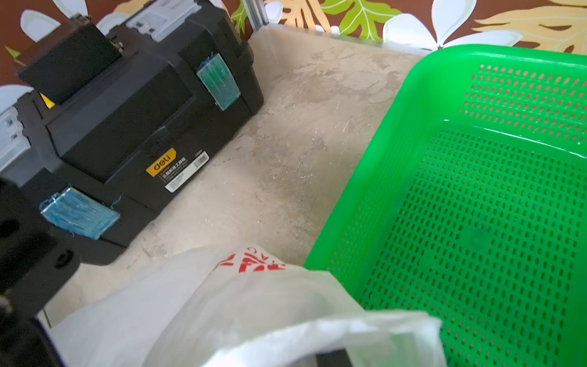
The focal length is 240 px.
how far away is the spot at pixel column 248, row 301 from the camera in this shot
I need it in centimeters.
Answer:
Depth: 8.8 centimeters.
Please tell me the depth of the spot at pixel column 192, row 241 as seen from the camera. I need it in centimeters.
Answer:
Approximately 38.0 centimeters.
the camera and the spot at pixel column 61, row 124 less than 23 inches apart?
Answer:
Yes
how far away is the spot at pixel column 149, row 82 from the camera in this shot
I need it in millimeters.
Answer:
About 308 millimeters from the camera.
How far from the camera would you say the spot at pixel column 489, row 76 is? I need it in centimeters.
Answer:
It's about 29.1 centimeters away.
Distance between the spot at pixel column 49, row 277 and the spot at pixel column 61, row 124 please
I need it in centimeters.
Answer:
27.5 centimeters
